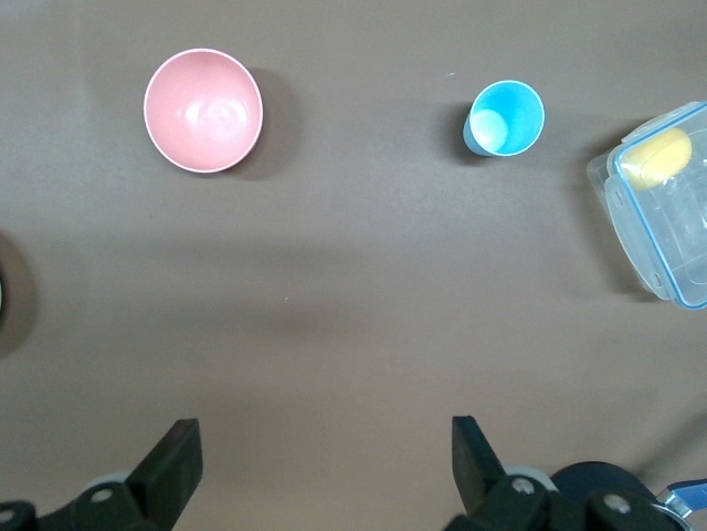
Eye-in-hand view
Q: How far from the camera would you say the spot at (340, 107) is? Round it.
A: 53 cm
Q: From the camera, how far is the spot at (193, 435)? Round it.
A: 14 cm
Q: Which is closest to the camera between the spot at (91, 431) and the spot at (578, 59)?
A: The spot at (578, 59)
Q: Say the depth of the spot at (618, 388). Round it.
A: 56 cm
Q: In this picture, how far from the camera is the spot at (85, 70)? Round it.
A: 53 cm
